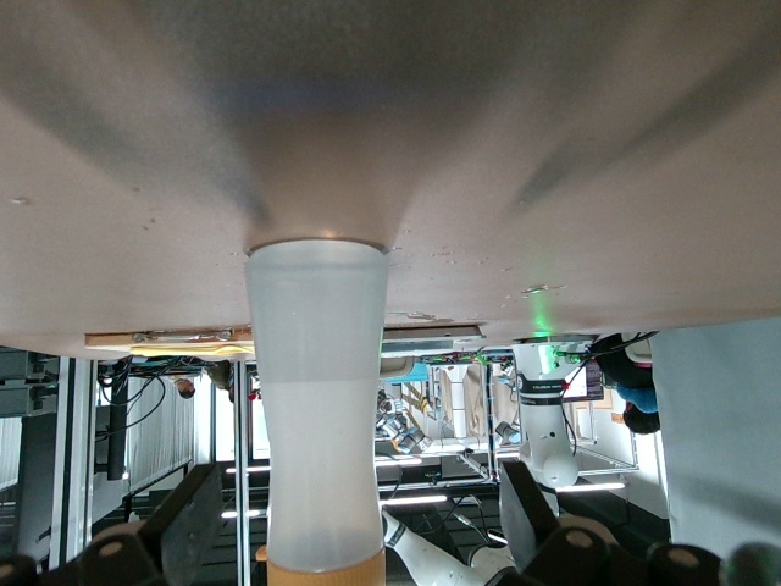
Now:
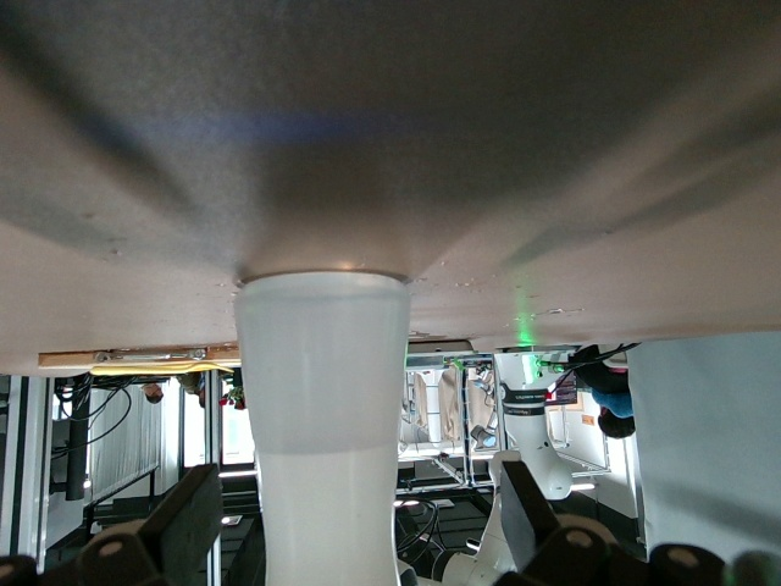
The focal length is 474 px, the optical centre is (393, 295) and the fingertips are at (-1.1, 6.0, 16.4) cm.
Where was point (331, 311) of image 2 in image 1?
[318, 280]
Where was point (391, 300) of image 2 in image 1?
[369, 269]
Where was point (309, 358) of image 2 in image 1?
[302, 327]
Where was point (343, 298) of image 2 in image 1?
[328, 266]
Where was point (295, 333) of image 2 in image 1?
[290, 302]
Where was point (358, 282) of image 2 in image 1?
[340, 250]
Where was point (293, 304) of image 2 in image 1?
[287, 272]
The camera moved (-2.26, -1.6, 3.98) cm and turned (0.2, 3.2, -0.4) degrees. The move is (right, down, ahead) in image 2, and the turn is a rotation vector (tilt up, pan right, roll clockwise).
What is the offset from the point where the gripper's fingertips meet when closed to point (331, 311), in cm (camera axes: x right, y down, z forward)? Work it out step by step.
Match in image 1: (318, 280)
Lens distortion: small
Corrected for the turn = (318, 280) rotated by (-0.2, -3.2, 0.4) degrees = (291, 281)
Shift in x = 291 − 331 = -40 px
Pixels from centre = 291 − 393 = -102 px
Depth = (focal length × move right − pixels from centre × move ahead) ÷ shift = (474 × (-2.26) − (-102) × 3.98) ÷ (-40) = (-1071.24 − (-405.96)) ÷ (-40) = -665.28 ÷ (-40) = 16.6 cm
Right of the camera = (x − centre x) × depth ÷ focal length = (331 − 393) × 16.6 ÷ 474 = -2.2 cm
Down from the camera = (y − centre y) × depth ÷ focal length = (311 − 295) × 16.6 ÷ 474 = 0.6 cm
Offset = (right, down, depth) − fingertips = (-2.2, 0.6, 16.6) − (-1.1, 6.0, 16.4) = (-1.1, -5.4, 0.2) cm
If I closed now, would that point be between the fingertips? no
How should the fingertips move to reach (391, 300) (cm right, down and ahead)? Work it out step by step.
Match in image 1: (369, 269)
Lens distortion: small
Corrected for the turn = (369, 269) rotated by (-0.2, -3.2, 0.4) degrees = (343, 270)
Shift in x = 343 − 391 = -48 px
Pixels from centre = 343 − 393 = -50 px
Depth = (focal length × move right − pixels from centre × move ahead) ÷ shift = (474 × (-2.26) − (-50) × 3.98) ÷ (-48) = (-1071.24 − (-199)) ÷ (-48) = -872.24 ÷ (-48) = 18.2 cm
Right of the camera = (x − centre x) × depth ÷ focal length = (391 − 393) × 18.2 ÷ 474 = -0.1 cm
Down from the camera = (y − centre y) × depth ÷ focal length = (300 − 295) × 18.2 ÷ 474 = 0.2 cm
Offset = (right, down, depth) − fingertips = (-0.1, 0.2, 18.2) − (-1.1, 6.0, 16.4) = (1.0, -5.8, 1.8) cm
If I closed now, would that point be between the fingertips? no
